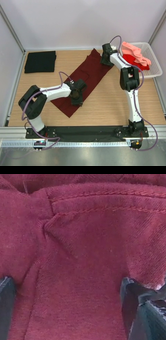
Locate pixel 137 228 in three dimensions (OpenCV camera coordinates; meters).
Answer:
(0.025, -0.013, 0.137)

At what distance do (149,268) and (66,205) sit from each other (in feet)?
0.168

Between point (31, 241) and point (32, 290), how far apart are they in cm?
2.7

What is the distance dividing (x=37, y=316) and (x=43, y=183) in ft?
0.224

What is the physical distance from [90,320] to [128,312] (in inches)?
0.92

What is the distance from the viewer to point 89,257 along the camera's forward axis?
14.3 centimetres

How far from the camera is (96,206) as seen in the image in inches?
5.29

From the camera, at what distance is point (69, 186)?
129 millimetres

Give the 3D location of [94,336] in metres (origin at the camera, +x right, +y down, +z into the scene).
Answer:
(0.006, 0.042, 0.154)

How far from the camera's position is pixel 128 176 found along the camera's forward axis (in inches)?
5.17

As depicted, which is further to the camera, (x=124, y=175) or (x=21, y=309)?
(x=21, y=309)

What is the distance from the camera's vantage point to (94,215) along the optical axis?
136 millimetres

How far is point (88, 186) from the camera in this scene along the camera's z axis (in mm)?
128

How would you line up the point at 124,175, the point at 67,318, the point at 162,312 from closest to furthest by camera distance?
the point at 162,312
the point at 124,175
the point at 67,318

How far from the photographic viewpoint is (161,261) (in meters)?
0.144

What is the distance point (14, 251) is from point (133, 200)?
6.3cm

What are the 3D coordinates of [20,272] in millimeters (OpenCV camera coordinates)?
(-32, 8, 149)

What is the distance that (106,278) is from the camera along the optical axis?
0.481ft

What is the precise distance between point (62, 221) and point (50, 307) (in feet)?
0.151

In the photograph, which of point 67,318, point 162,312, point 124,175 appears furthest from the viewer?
point 67,318

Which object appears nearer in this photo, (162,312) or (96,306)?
(162,312)

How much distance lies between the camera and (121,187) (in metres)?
0.128
